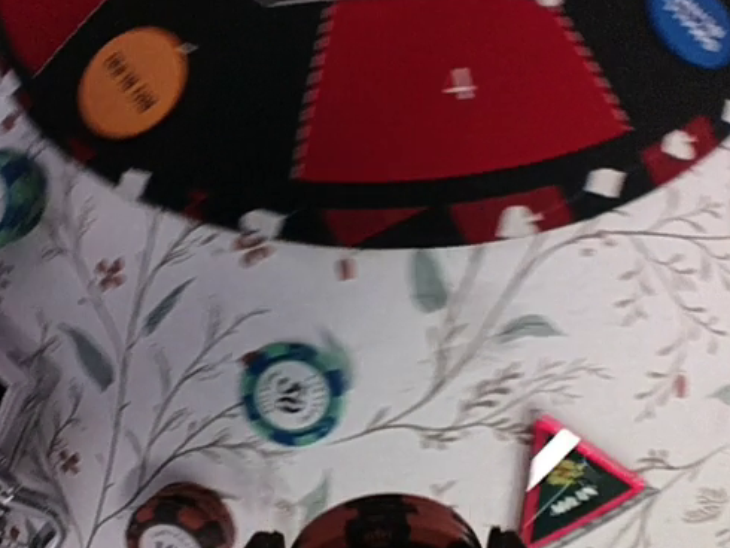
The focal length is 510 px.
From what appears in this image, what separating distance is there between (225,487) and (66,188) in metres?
0.142

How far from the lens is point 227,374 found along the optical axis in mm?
187

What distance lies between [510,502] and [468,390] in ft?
0.167

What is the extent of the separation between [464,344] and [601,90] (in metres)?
0.118

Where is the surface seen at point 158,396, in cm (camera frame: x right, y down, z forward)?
(-8.3, 4.8, 18.8)

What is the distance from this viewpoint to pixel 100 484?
7.40 inches

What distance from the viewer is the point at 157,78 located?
0.185 metres

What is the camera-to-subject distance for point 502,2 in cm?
18.5

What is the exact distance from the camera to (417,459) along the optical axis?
0.185 m

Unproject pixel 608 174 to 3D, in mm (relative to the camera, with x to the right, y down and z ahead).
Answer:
(96, -40, 183)

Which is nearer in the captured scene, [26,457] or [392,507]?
[392,507]

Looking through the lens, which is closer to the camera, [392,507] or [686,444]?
[392,507]

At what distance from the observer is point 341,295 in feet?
0.613

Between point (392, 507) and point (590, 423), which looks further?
point (590, 423)

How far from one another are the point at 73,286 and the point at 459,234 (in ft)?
0.519

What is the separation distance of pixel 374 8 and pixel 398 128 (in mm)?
54

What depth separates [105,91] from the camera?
186 millimetres

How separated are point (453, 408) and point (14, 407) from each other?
172 millimetres

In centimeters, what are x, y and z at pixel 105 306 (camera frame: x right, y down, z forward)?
(-10.6, 1.2, 18.9)

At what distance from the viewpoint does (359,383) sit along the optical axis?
186 millimetres

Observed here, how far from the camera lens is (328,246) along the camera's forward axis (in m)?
0.185
